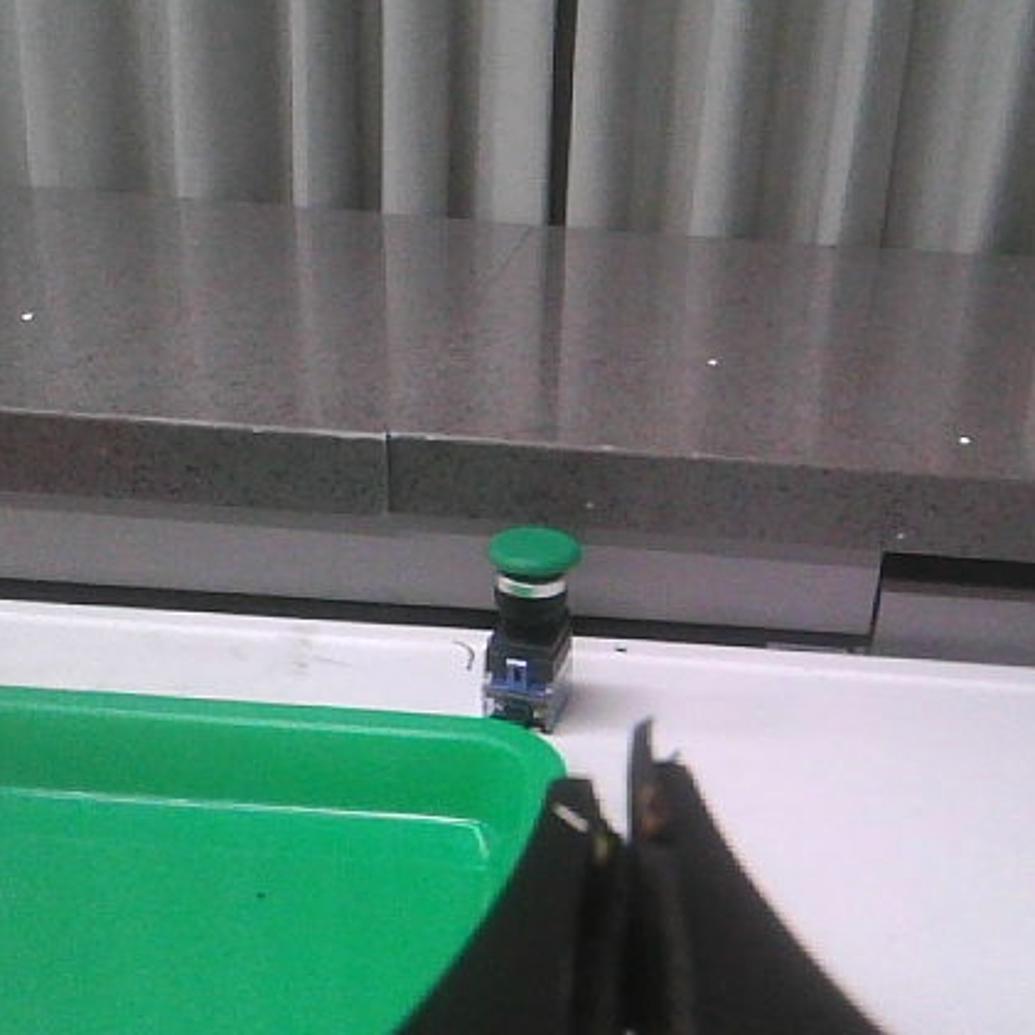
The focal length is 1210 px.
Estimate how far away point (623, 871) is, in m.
0.093
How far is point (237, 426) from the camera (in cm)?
52.9
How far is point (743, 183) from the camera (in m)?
1.099
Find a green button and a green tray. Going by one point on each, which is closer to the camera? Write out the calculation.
Green button: pixel (527, 551), depth ~ 47.2 cm
Green tray: pixel (124, 920), depth ~ 37.5 cm
Comparison: 37.5 < 47.2
Closer to the camera: green tray
